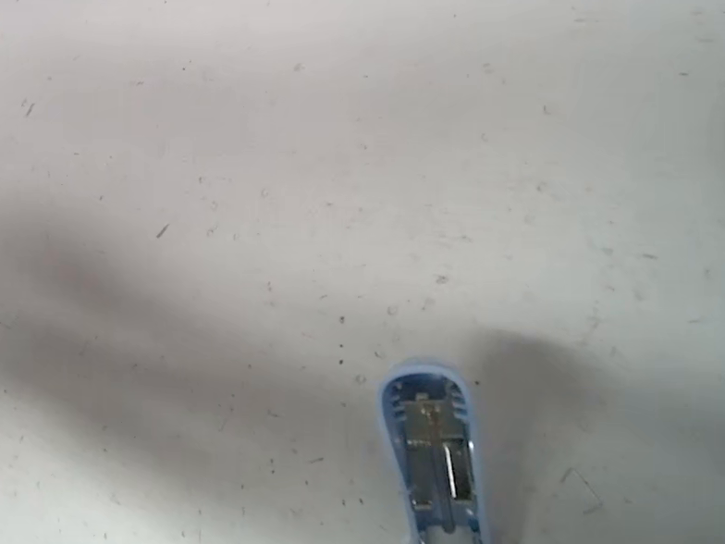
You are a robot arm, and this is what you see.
Please give distance of the spot at pixel (367, 281) from the spot at pixel (624, 41). (Unit: inches) Tell me briefly.
=> Approximately 5.3in.
What's the camera's distance to the spot at pixel (367, 281) in inches? Tell me briefly.
=> Its depth is about 10.6in.
Distance of the spot at pixel (559, 64) from camera < 8in? (yes/no)
=> no
Which is the closer of the two, the spot at pixel (223, 21) or the spot at pixel (408, 248)? Tell me briefly.
=> The spot at pixel (408, 248).
The spot at pixel (223, 21) and the spot at pixel (559, 64): distance in inches? Tell me briefly.
=> approx 7.0in
Let me check the distance from the spot at pixel (611, 105) to the spot at pixel (408, 248). (Unit: inches) Tell me briefly.
=> My estimate is 3.6in.
